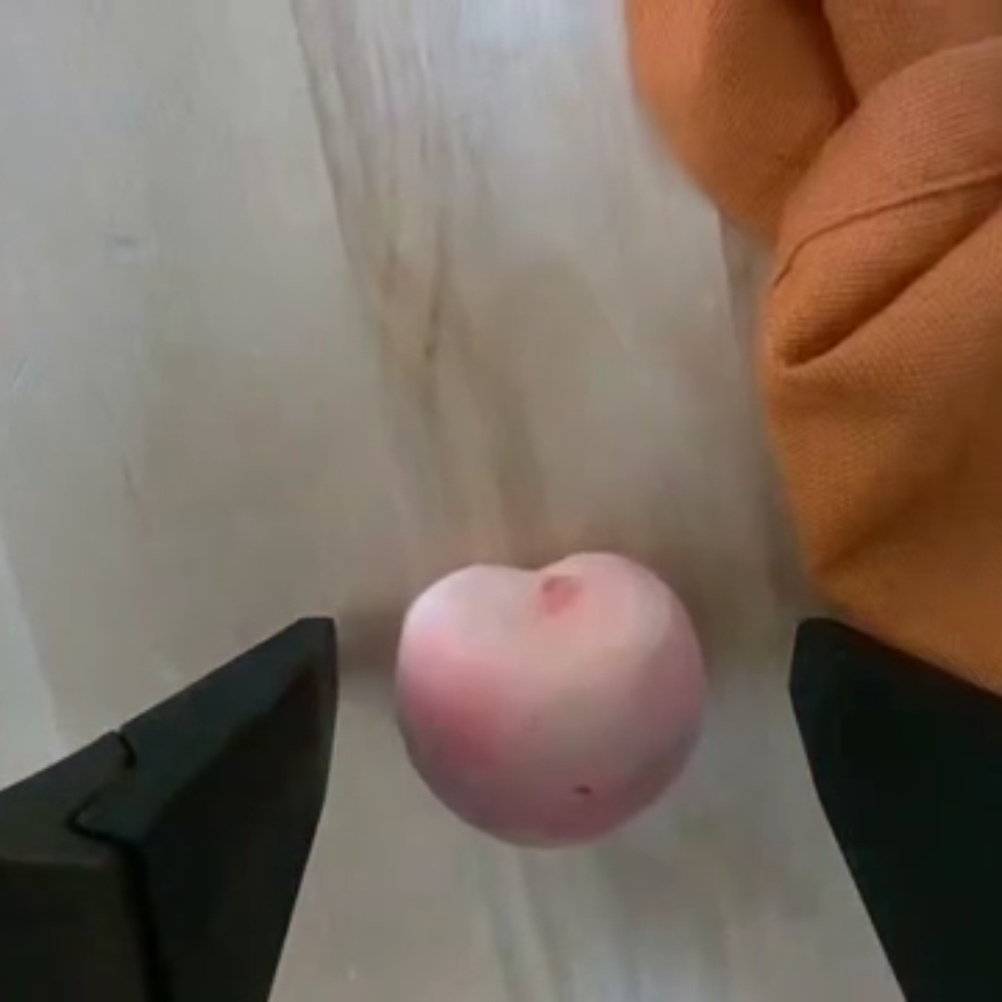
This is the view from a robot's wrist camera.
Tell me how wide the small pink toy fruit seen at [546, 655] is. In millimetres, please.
33
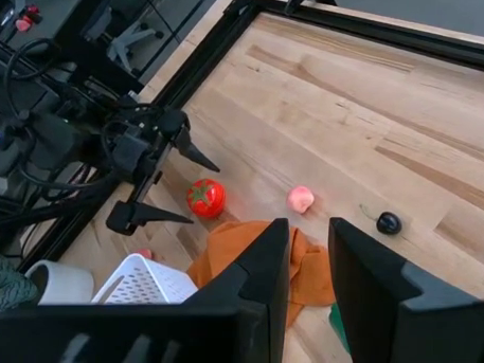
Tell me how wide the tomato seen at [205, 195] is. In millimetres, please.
53
